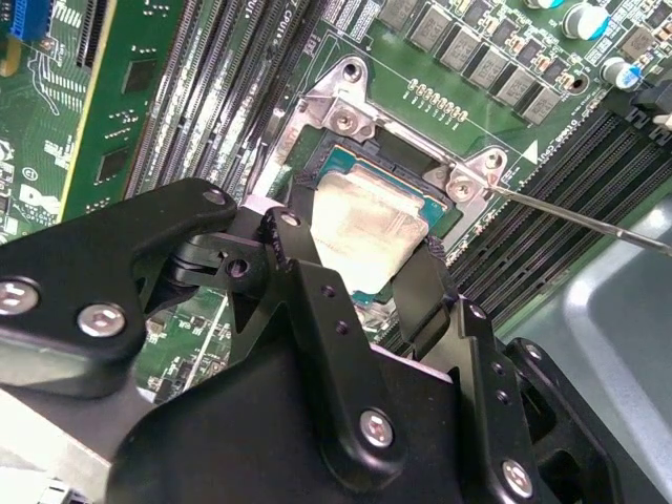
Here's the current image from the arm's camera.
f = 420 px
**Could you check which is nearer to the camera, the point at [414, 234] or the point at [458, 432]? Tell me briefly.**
The closer one is the point at [458, 432].

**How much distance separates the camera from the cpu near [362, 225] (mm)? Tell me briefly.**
143 millimetres or so.

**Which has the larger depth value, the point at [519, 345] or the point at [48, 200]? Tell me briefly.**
The point at [48, 200], it's more distant.

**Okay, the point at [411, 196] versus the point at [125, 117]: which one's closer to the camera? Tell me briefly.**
It's the point at [125, 117].

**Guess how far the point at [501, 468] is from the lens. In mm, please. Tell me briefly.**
Depth: 67 millimetres.

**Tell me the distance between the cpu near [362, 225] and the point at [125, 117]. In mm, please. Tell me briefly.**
They're about 79 millimetres apart.

